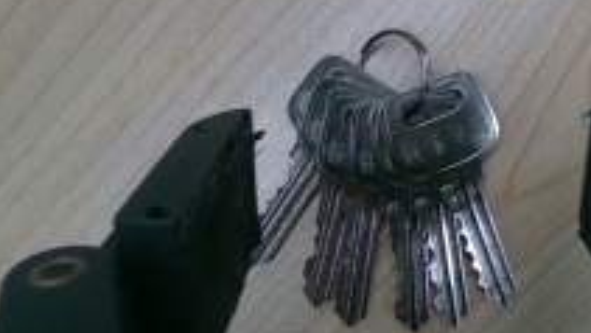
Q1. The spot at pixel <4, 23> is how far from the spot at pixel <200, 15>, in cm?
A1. 5.2 cm

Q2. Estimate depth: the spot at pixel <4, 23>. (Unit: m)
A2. 0.159 m

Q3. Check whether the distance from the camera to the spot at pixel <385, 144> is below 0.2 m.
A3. yes

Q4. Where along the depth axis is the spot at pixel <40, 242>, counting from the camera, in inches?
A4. 6.3 in

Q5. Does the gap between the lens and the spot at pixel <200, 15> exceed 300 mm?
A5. no

